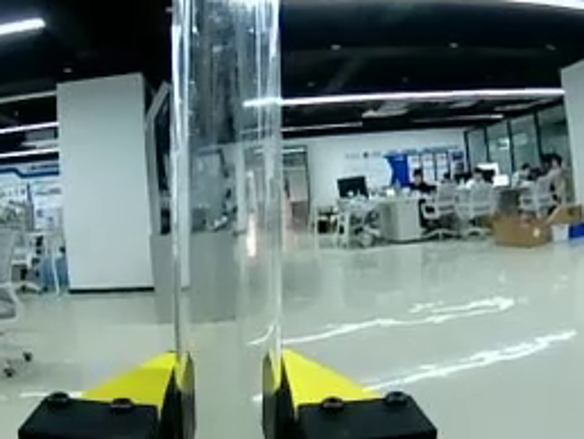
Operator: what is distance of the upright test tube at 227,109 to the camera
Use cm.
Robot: About 9.2 cm
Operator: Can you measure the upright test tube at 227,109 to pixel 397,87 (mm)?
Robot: About 5524 mm
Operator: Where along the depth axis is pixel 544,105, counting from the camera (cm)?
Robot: About 567.7 cm
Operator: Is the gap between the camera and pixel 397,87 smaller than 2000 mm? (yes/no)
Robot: No
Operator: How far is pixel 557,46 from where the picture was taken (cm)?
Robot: About 507.5 cm
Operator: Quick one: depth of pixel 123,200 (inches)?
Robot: About 184.9 in
